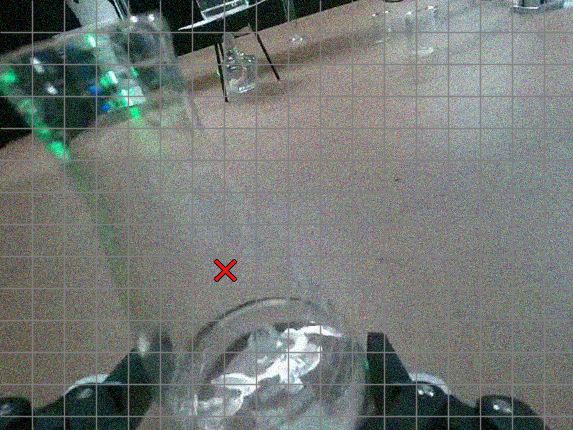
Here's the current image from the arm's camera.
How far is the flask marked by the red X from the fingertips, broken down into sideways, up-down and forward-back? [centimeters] 3.3 centimeters left, 1.0 centimeters up and 7.7 centimeters forward to get there.
